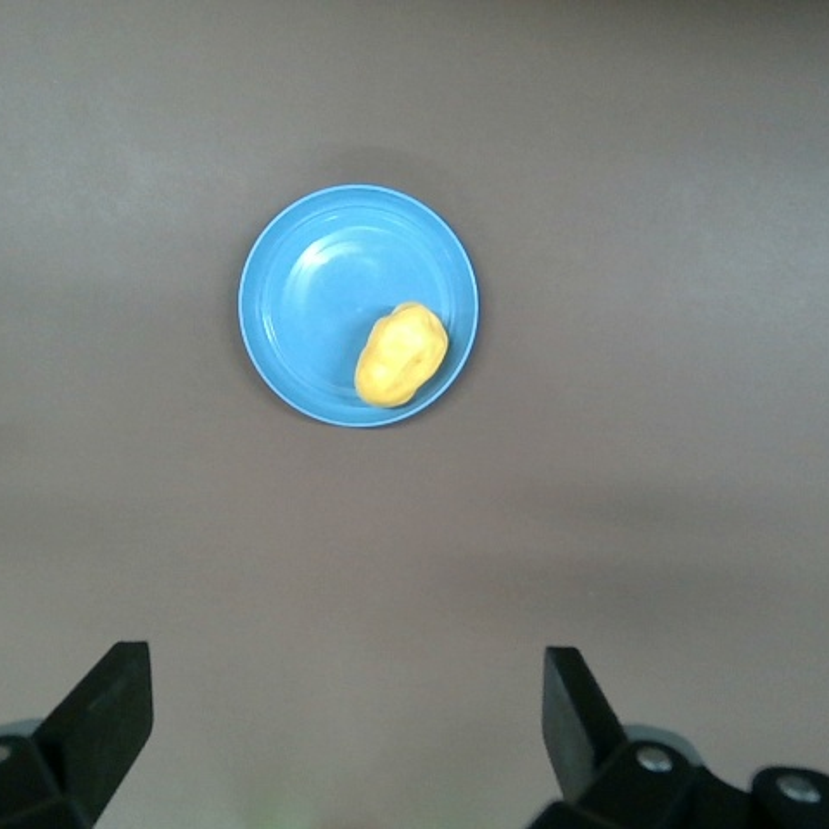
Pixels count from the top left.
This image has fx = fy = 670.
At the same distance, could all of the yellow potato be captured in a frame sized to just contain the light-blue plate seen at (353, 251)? Yes
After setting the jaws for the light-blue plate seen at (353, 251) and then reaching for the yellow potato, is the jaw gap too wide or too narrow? Too wide
